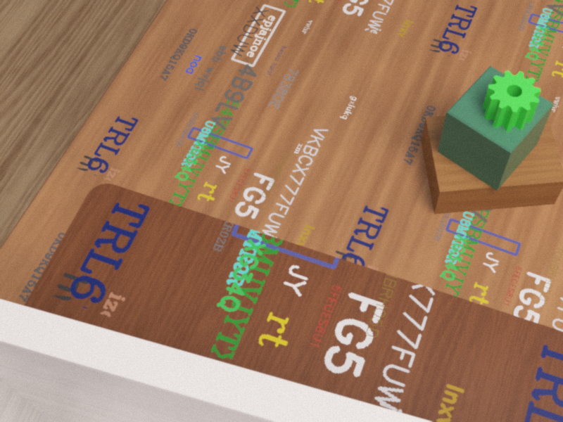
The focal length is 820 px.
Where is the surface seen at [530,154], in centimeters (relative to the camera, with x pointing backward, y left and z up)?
(-45.9, -14.1, 3.2)

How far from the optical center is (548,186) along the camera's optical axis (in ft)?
1.487

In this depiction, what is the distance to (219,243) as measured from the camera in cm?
46.9

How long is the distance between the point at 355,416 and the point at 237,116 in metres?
0.296

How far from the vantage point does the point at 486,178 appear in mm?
447

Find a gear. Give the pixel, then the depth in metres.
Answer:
(511, 100), 0.408 metres

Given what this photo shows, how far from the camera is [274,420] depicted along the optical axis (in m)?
0.248

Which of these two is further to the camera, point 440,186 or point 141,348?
point 440,186

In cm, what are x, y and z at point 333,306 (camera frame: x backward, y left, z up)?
(-44.7, -2.9, -5.2)

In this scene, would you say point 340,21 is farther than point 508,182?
Yes

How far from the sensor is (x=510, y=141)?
417 millimetres

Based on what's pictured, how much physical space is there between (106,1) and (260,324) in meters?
1.488

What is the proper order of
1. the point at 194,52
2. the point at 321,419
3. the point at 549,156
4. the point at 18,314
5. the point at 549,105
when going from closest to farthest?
the point at 321,419 → the point at 18,314 → the point at 549,105 → the point at 549,156 → the point at 194,52

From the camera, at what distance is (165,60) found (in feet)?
1.763

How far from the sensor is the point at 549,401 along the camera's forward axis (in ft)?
1.367

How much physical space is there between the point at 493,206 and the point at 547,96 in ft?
0.298

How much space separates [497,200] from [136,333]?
215mm

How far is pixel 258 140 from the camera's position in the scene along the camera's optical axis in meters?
0.503

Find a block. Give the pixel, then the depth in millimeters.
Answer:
(486, 141), 422 millimeters
